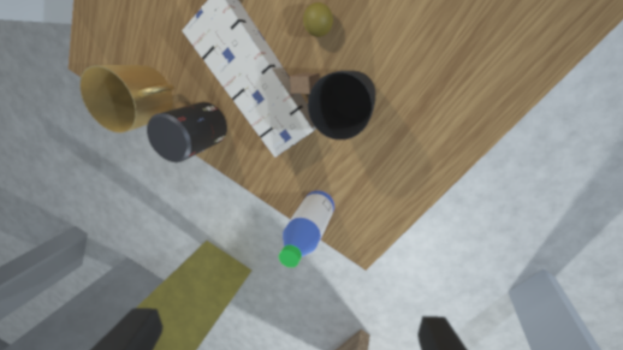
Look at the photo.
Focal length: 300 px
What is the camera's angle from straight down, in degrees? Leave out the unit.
28
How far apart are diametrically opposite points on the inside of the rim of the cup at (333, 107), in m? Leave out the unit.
0.08
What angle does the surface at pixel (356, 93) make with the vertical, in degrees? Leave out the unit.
90
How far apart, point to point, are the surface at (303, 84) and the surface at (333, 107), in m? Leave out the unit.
0.07
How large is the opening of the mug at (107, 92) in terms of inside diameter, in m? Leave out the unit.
0.10
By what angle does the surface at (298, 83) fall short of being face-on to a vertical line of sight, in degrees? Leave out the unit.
1
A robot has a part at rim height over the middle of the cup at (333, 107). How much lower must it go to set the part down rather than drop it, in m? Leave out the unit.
0.10
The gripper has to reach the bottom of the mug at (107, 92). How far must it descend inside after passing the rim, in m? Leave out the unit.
0.09
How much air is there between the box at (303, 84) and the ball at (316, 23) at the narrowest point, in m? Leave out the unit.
0.05
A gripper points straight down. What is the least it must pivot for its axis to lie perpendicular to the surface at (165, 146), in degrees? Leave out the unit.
0
